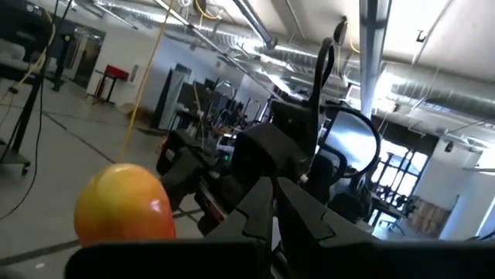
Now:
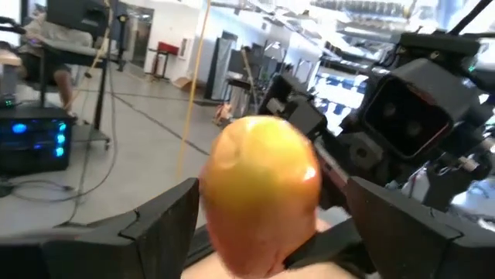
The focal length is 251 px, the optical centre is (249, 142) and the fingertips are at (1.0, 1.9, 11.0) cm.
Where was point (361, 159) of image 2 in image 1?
[228, 195]
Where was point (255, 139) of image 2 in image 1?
[113, 181]
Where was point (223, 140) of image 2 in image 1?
[91, 181]
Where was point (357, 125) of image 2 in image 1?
[229, 170]
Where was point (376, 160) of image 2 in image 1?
[236, 195]
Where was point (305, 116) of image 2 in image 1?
[184, 164]
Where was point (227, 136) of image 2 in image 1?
[94, 177]
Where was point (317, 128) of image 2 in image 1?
[198, 172]
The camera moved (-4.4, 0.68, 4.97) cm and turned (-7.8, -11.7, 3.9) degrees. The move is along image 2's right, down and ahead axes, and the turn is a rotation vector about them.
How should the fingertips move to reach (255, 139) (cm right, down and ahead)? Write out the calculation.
In image 1: (113, 181)
Lens distortion: small
With the camera's turn undone = (113, 181) rotated by (7.8, 11.7, -3.9) degrees = (176, 151)
Parallax in x = 176 - 255 = -79 px
Pixels from centre = 176 - 249 = -73 px
Depth = (focal length * move right - pixels from centre * move ahead) / parallax = (251 * (-4.4) - (-73) * 4.97) / (-79) = (-1104.4 - (-362.81)) / (-79) = -741.59 / (-79) = 9.4 cm
Right of the camera = (x - centre x) * depth / focal length = (255 - 249) * 9.4 / 251 = 0.2 cm
Down from the camera = (y - centre y) * depth / focal length = (139 - 142) * 9.4 / 251 = -0.1 cm
Offset = (right, down, depth) - fingertips = (0.2, -0.1, 9.4) - (1.0, 1.9, 11.0) = (-0.8, -2.0, -1.6) cm
Would the fingertips close on that exact spot? no
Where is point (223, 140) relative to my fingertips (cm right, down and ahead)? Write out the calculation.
In image 1: (91, 181)
Lens distortion: small
With the camera's turn undone = (91, 181) rotated by (7.8, 11.7, -3.9) degrees = (158, 152)
Parallax in x = 158 - 223 = -65 px
Pixels from centre = 158 - 249 = -91 px
Depth = (focal length * move right - pixels from centre * move ahead) / parallax = (251 * (-4.4) - (-91) * 4.97) / (-65) = (-1104.4 - (-452.27)) / (-65) = -652.13 / (-65) = 10.0 cm
Right of the camera = (x - centre x) * depth / focal length = (223 - 249) * 10.0 / 251 = -1.0 cm
Down from the camera = (y - centre y) * depth / focal length = (140 - 142) * 10.0 / 251 = -0.1 cm
Offset = (right, down, depth) - fingertips = (-1.0, -0.1, 10.0) - (1.0, 1.9, 11.0) = (-2.0, -2.0, -1.0) cm
Would the fingertips close on that exact spot? no
